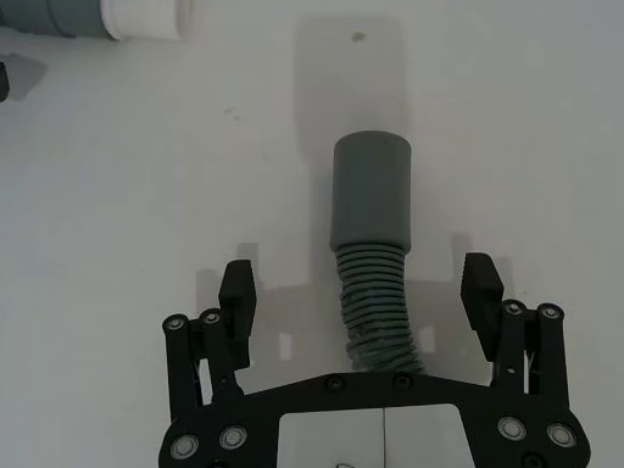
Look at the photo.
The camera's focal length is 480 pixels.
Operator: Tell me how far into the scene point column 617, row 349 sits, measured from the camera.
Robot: 183 millimeters.
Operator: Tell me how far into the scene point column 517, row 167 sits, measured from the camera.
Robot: 198 millimeters.
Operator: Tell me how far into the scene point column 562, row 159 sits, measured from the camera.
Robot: 196 millimeters.
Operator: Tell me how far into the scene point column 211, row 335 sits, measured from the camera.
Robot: 151 millimeters.
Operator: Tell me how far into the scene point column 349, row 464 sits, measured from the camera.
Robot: 100 millimeters.
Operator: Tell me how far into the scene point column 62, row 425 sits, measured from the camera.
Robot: 196 millimeters.
